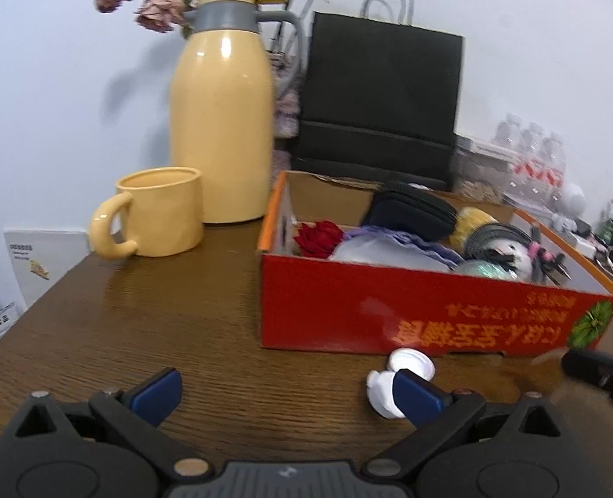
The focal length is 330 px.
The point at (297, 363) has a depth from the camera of 20 cm.
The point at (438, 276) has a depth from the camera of 18 cm.
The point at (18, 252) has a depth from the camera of 76 cm.
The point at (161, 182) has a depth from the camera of 35 cm.
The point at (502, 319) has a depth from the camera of 19 cm.
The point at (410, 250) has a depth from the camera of 26 cm.
